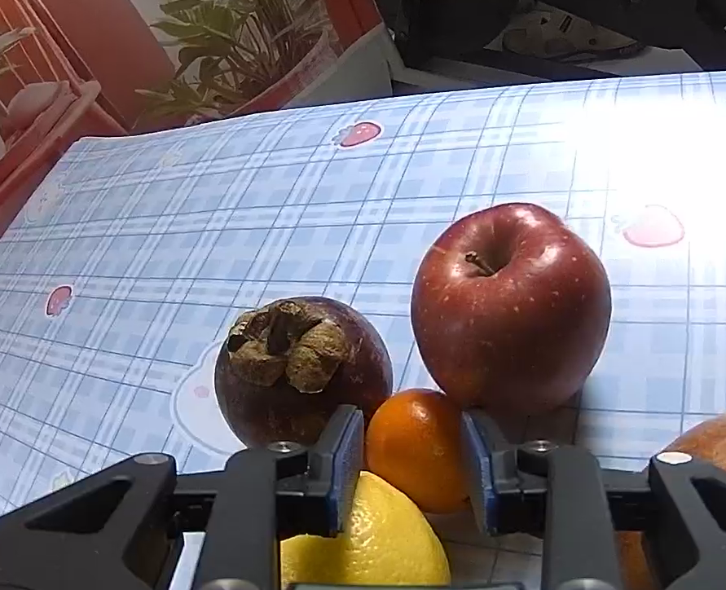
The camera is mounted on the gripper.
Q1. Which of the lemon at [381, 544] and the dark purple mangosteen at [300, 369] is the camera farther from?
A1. dark purple mangosteen

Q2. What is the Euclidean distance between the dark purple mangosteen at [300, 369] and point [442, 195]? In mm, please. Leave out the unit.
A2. 137

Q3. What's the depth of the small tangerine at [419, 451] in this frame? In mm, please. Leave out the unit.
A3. 174

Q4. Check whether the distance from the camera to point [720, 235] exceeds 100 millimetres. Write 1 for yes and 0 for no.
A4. 1

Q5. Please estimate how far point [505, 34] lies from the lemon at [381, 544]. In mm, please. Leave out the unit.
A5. 1142

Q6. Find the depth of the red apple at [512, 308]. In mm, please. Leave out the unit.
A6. 164

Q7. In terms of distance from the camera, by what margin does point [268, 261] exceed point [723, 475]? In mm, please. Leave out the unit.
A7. 233

